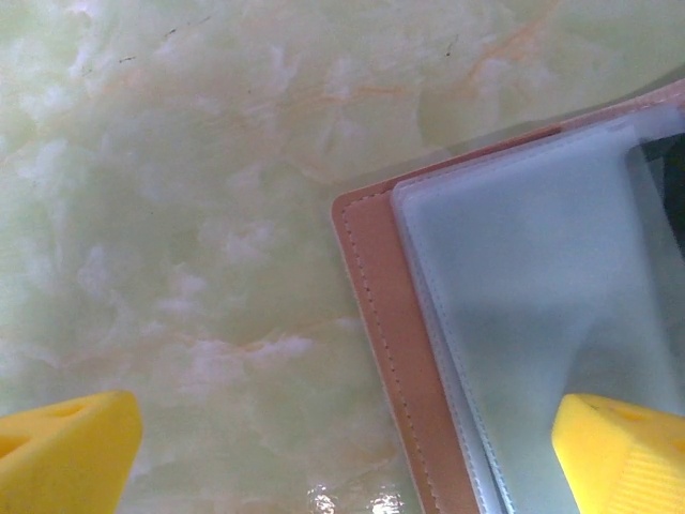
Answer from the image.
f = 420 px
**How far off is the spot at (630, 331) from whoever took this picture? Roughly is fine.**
About 0.10 m

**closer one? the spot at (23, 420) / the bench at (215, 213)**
The spot at (23, 420)

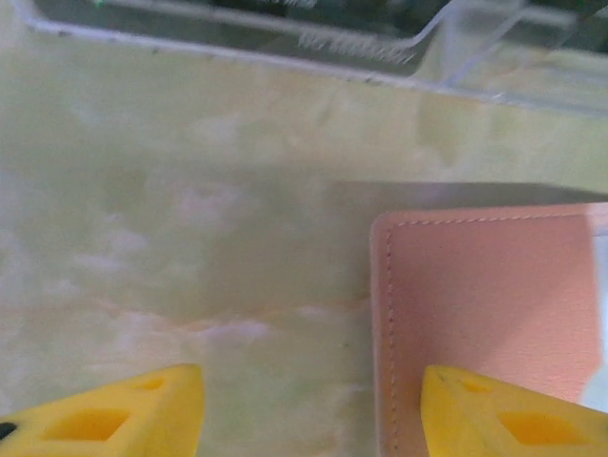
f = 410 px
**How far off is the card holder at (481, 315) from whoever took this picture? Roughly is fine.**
About 0.10 m

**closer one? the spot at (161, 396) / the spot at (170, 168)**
The spot at (161, 396)

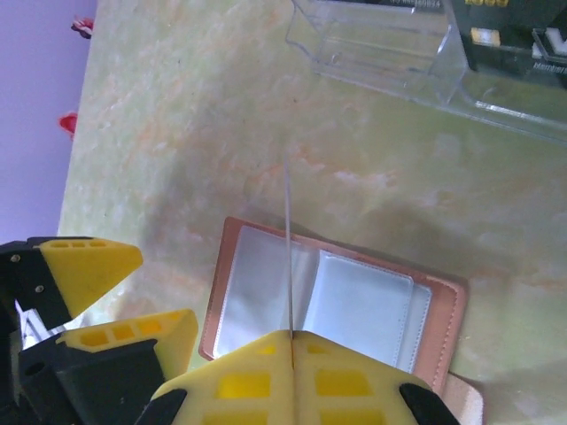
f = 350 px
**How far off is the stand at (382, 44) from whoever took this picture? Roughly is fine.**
About 0.20 m

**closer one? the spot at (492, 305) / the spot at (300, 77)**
The spot at (492, 305)

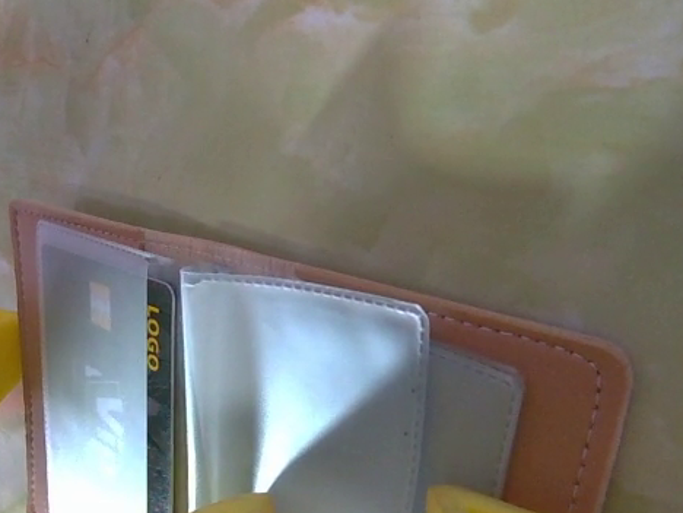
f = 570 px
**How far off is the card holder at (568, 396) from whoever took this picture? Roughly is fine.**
About 0.08 m

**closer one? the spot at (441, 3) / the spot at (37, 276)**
The spot at (441, 3)

